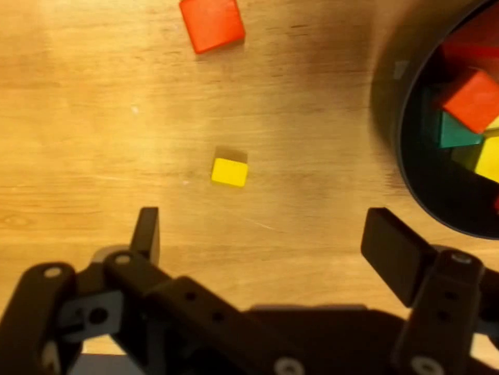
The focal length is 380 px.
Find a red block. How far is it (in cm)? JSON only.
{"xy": [476, 99], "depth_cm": 23.9}
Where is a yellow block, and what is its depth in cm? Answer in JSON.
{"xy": [489, 158], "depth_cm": 26.7}
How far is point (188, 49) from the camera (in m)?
0.30
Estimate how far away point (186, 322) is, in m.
0.08
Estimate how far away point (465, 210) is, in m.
0.28
